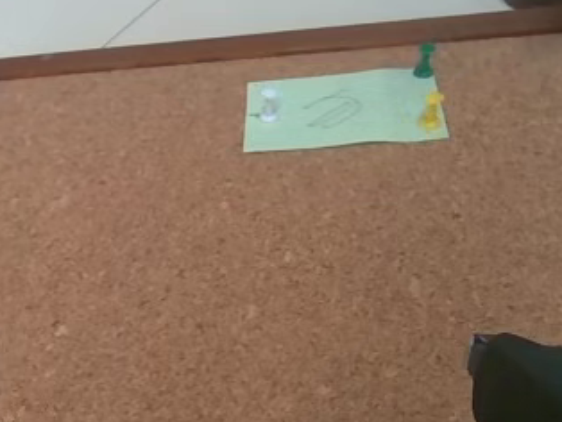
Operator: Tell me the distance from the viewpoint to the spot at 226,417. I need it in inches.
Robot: 7.3 inches
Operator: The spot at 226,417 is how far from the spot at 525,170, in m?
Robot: 0.135 meters
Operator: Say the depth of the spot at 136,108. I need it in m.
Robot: 0.307 meters
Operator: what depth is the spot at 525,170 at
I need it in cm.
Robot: 25.3 centimeters
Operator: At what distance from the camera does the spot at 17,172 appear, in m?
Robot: 0.279 meters
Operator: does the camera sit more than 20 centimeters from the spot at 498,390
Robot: no
